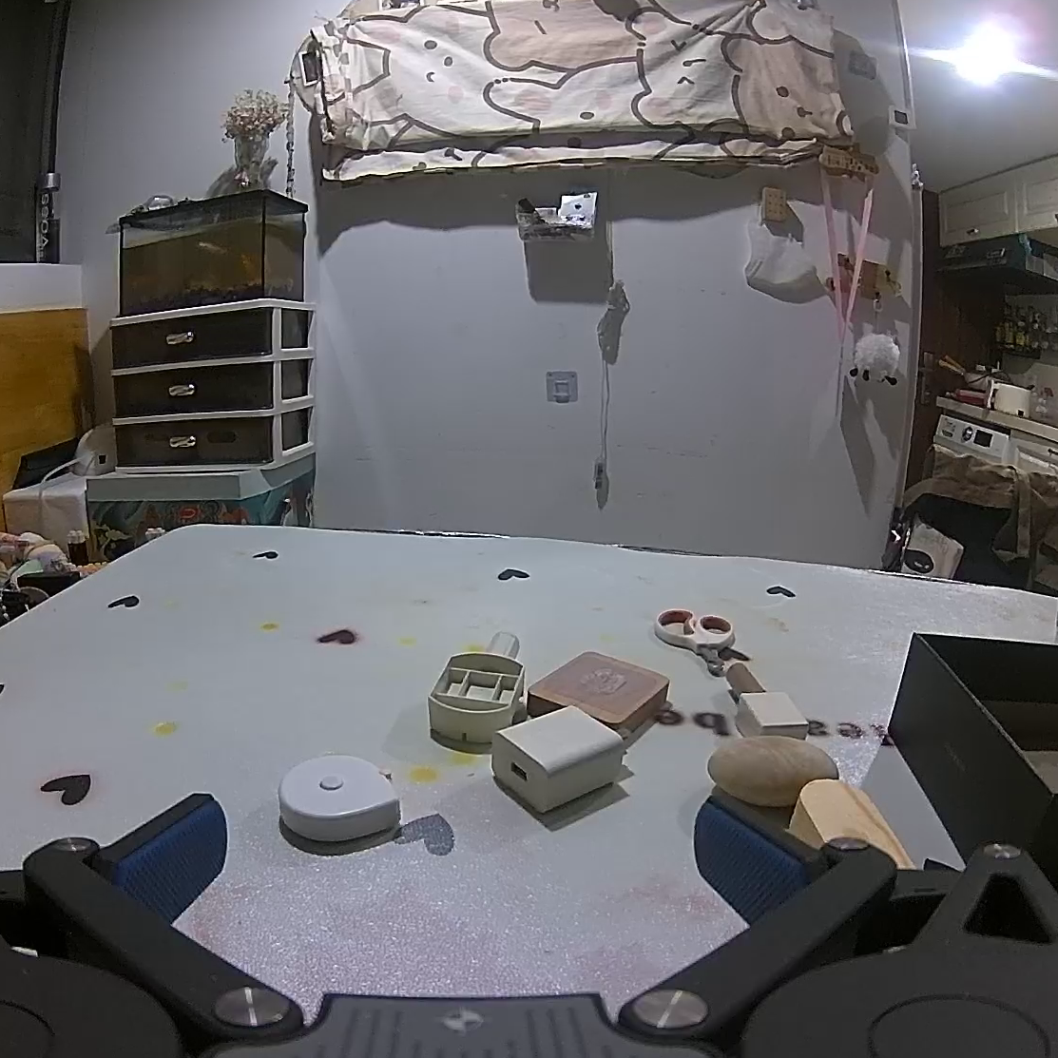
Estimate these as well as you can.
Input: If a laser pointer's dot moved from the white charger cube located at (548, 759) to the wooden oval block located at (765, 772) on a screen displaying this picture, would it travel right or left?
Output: Right.
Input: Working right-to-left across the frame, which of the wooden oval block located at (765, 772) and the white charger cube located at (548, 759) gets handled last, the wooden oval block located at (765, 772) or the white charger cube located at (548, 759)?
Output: The white charger cube.
